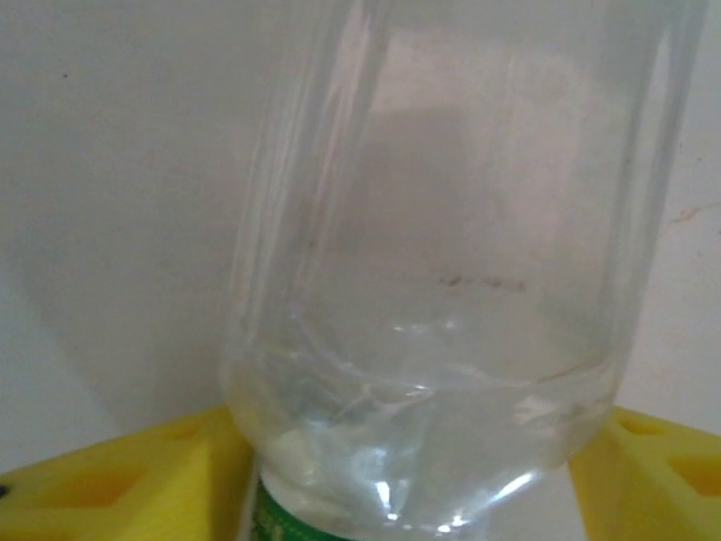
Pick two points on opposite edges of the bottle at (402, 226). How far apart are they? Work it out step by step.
Actual size ≈ 9.8 cm
Edge pixels: (247, 200), (647, 268)
Size in the image = √((647 - 247)² + (268 - 200)²) = 406 px
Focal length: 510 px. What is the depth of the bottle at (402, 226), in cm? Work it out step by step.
Distance = focal length × actual size / size in the image = 510 × 9.8 / 406 = 12.3 cm
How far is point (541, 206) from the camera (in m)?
0.12
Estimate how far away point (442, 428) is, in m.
0.07
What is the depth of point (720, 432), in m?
0.13
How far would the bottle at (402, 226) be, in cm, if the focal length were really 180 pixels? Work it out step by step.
Distance = focal length × actual size / size in the image = 180 × 9.8 / 406 = 4.3 cm
